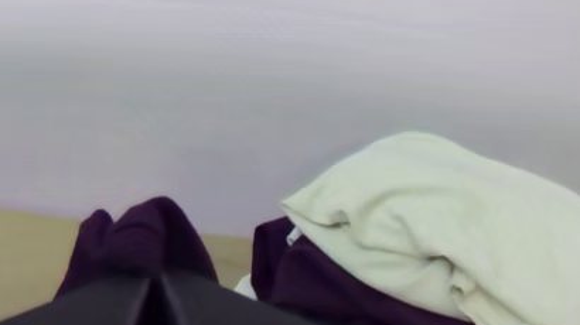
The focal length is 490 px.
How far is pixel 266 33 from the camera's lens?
46.6 centimetres

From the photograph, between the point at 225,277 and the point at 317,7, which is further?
the point at 317,7

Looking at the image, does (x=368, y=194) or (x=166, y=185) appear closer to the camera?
(x=368, y=194)

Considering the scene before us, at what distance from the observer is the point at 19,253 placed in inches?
14.69

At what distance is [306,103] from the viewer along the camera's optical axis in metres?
0.504

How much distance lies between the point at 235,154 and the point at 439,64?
243mm

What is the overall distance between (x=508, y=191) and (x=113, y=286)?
281 mm

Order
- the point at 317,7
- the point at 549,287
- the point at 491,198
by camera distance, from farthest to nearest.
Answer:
the point at 317,7
the point at 491,198
the point at 549,287

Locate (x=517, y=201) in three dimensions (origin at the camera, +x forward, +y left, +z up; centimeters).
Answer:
(29.0, -14.9, -2.5)

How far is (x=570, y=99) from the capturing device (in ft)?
1.776

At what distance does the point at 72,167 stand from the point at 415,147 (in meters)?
0.369

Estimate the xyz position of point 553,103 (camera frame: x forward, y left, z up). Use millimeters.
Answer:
(540, -336, 67)

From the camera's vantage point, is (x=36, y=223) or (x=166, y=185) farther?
(x=166, y=185)

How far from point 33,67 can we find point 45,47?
0.028 m

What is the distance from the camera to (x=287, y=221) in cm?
32.9

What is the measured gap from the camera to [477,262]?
251mm

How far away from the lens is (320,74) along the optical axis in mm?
492

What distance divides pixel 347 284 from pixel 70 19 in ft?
1.194

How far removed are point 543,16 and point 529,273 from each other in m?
0.366

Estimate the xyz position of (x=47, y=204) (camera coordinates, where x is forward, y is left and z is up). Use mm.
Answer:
(525, 285, -52)

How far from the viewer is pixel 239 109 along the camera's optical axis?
0.499m

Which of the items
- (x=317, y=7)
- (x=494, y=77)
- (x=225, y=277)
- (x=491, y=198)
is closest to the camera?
(x=491, y=198)

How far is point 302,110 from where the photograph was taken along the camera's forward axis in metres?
0.508
